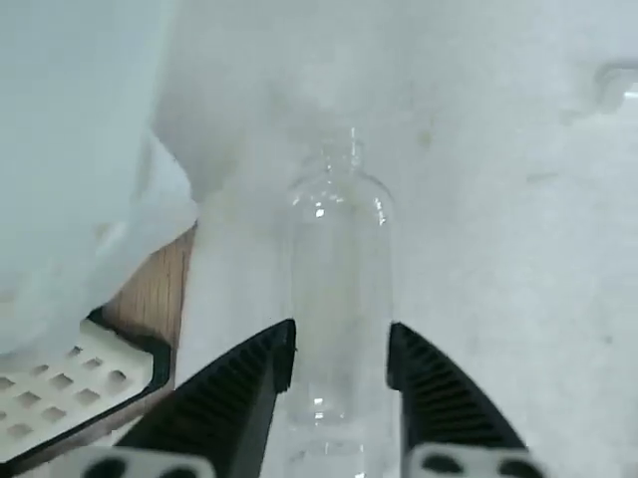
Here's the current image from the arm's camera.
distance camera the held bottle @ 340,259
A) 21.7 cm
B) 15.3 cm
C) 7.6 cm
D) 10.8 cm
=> B
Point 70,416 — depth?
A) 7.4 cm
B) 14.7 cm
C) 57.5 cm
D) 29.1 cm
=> B
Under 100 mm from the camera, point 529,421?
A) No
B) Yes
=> A
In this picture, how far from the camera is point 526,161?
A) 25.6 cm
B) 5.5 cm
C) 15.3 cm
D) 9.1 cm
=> C
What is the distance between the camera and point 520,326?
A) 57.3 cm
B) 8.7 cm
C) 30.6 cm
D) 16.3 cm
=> D
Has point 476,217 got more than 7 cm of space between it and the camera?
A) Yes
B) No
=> A
